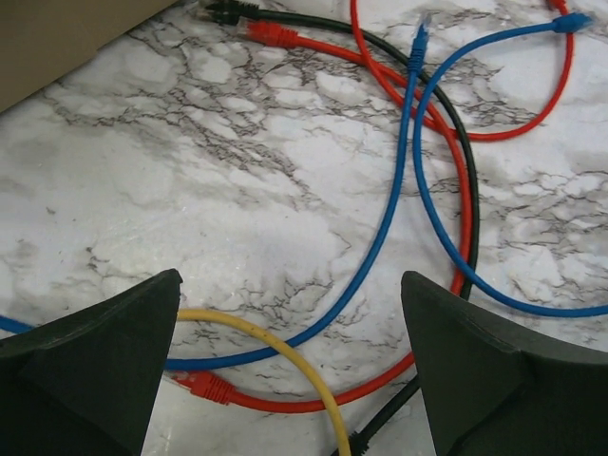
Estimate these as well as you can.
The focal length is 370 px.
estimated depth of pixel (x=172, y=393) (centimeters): 20.7
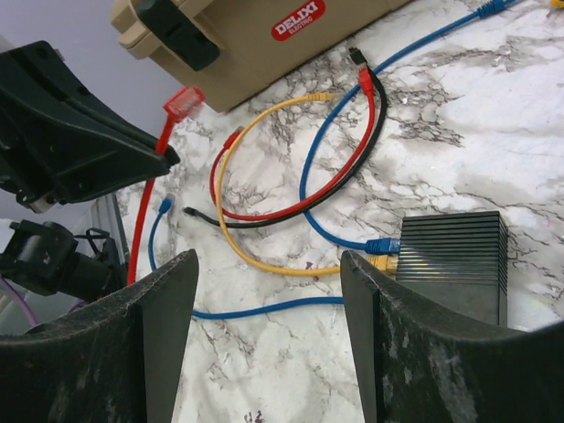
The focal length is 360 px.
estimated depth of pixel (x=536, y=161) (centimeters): 25.9
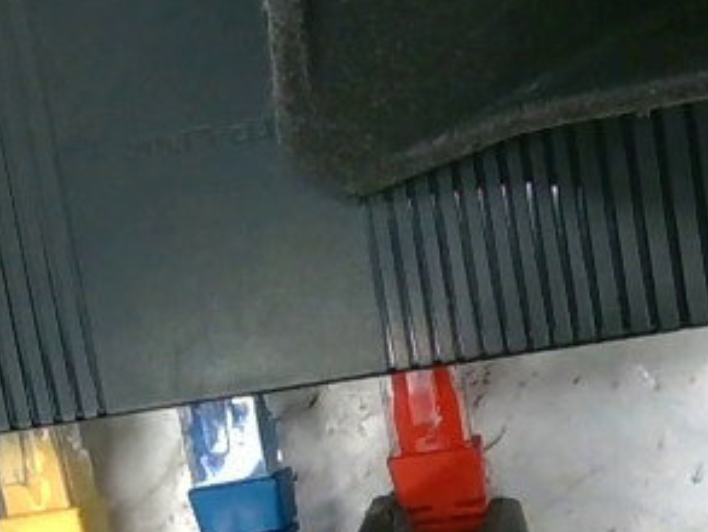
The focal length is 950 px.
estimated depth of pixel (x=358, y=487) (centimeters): 15.2
